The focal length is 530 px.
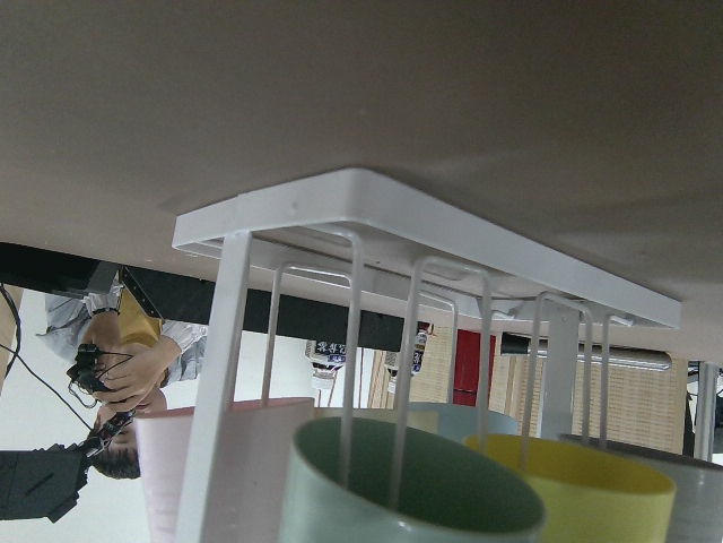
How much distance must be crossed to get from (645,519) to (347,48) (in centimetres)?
16.6

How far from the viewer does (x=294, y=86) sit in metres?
0.098

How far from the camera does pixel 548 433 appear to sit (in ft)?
1.019

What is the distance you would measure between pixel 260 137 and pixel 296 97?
27 mm

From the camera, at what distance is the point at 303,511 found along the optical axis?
135 millimetres

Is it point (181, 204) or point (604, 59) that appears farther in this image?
point (181, 204)

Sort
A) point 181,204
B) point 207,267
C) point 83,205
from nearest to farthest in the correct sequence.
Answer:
1. point 181,204
2. point 83,205
3. point 207,267

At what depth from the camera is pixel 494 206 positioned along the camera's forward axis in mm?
154

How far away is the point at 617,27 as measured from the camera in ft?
0.226

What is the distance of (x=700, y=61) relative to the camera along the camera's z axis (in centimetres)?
7.3

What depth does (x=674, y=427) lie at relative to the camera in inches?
47.13

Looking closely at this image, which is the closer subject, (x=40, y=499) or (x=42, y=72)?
(x=42, y=72)

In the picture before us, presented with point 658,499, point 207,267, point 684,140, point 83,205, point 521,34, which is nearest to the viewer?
point 521,34

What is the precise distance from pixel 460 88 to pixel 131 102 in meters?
0.073

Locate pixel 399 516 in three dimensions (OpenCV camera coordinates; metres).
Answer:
(0.009, 0.055, 0.120)

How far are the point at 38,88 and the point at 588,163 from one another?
0.122 metres

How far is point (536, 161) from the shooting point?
0.117 meters

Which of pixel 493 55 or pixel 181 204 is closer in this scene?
pixel 493 55

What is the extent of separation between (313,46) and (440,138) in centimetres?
3.8

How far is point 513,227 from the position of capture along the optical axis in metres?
0.174

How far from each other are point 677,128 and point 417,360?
76.7 centimetres

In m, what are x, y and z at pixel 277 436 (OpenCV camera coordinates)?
(-0.033, 0.062, 0.203)

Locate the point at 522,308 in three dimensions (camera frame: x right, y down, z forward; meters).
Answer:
(0.105, 0.022, 0.345)
